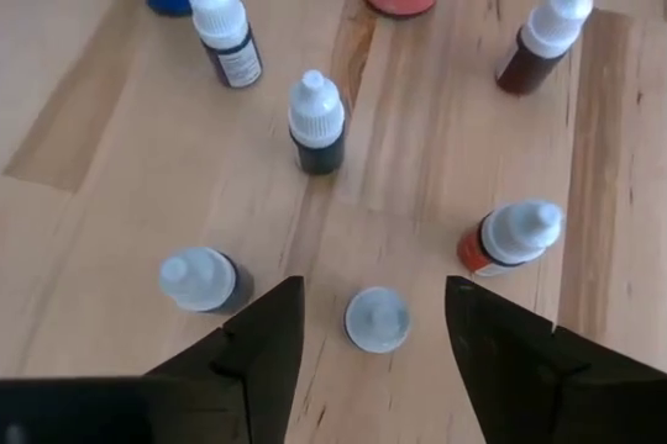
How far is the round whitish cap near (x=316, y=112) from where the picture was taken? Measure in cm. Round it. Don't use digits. Twelve centimetres.
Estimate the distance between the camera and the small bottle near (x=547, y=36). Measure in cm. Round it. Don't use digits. Thirteen centimetres.
